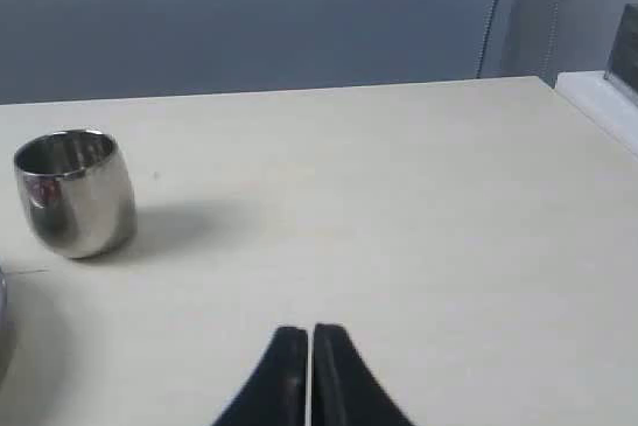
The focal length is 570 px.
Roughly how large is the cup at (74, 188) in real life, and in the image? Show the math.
Actual size ≈ 9.3 cm
Edge pixels: (58, 132), (93, 254)
Size in the image = √((93 − 58)² + (254 − 132)²) = 127 px
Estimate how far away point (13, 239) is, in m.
0.436
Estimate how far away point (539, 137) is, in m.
0.567
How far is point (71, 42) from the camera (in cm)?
82.0
